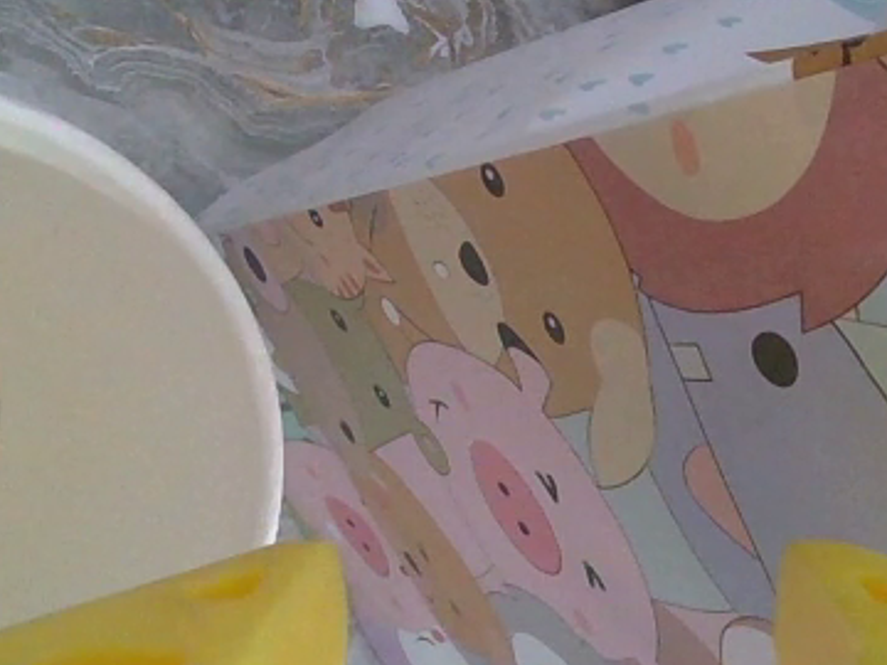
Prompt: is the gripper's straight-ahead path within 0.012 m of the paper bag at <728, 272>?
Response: No.

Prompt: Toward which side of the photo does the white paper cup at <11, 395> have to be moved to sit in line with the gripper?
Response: Right.

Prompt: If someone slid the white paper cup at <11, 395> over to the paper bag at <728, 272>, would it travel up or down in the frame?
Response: Up.

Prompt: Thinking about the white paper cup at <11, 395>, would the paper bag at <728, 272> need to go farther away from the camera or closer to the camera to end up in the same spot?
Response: Farther.

